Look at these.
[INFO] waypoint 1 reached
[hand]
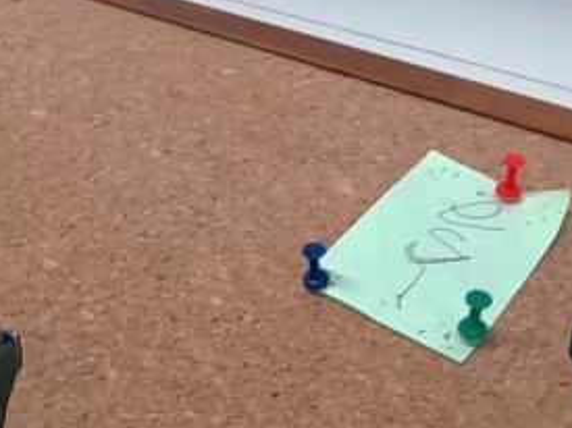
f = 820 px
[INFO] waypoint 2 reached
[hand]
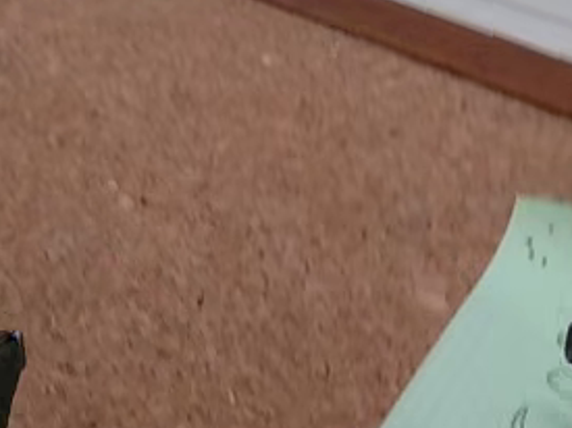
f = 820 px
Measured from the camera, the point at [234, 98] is 0.20 meters away.
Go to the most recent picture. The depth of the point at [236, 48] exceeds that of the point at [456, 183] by 0.04 meters.
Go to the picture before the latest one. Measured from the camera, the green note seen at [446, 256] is 0.25 meters away.
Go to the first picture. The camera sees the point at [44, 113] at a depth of 0.30 meters.
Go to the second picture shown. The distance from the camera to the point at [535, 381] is 0.14 meters.
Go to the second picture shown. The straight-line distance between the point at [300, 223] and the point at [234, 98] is 0.05 meters.
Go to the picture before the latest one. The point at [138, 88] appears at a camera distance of 0.32 meters.
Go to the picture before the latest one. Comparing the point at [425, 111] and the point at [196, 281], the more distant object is the point at [425, 111].
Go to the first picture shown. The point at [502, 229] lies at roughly 0.26 meters from the camera.
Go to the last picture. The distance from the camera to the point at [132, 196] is 0.18 meters.
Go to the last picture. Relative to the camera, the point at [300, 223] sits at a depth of 0.17 meters.
